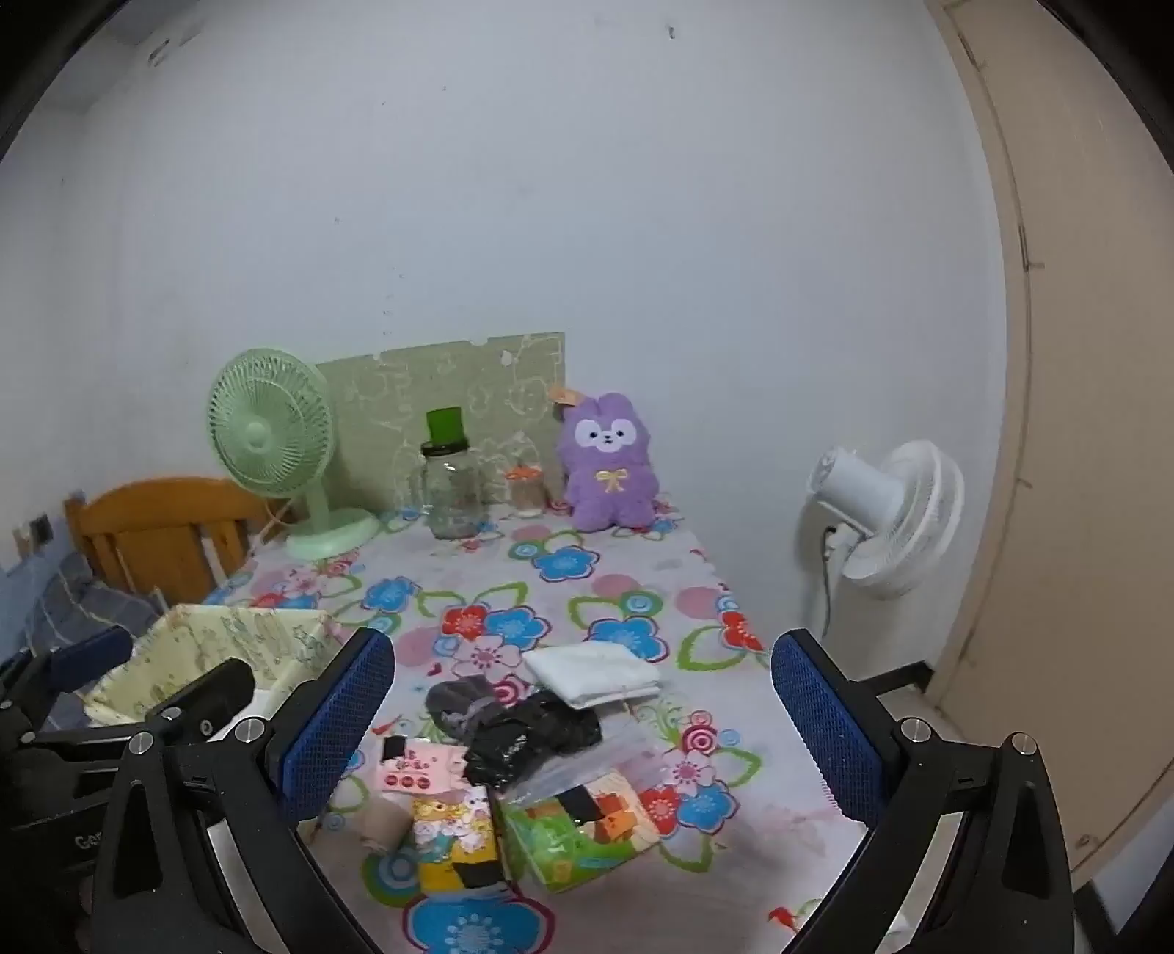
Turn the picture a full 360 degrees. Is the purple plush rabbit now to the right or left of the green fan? right
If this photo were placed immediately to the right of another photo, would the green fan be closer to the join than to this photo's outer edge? yes
